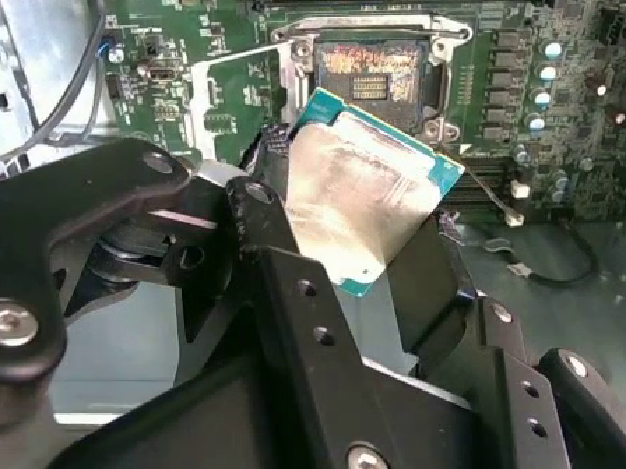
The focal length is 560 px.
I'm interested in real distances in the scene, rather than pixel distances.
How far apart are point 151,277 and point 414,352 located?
0.063 metres

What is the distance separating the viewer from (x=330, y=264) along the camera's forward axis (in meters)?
0.159

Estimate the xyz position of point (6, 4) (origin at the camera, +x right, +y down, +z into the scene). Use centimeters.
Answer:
(-16.2, -12.1, 28.9)

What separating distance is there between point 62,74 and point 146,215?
0.841 feet

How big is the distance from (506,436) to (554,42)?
25.0 centimetres

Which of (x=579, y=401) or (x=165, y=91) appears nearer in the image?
(x=579, y=401)

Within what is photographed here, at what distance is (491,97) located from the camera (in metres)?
0.294

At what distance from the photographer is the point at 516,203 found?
0.322 m

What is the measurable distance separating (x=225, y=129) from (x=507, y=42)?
0.157 metres

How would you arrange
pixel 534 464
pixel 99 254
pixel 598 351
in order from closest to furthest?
pixel 534 464, pixel 99 254, pixel 598 351

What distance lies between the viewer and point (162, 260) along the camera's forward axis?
0.105 m

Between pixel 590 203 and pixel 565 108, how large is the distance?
0.070m

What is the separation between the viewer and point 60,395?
24.4 cm

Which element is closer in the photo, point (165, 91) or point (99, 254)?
point (99, 254)

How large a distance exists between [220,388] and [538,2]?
0.260 m

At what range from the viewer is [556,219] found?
1.131 feet

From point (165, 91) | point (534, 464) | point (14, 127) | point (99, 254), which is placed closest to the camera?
point (534, 464)

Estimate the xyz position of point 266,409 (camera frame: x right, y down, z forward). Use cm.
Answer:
(-0.6, 2.3, 7.2)

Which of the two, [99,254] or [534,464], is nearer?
[534,464]

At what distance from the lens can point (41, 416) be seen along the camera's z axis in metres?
0.063

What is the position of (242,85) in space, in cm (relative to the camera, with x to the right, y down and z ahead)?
(-3.8, -8.1, 30.0)

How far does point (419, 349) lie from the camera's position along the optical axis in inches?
5.05

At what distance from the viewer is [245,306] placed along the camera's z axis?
89mm
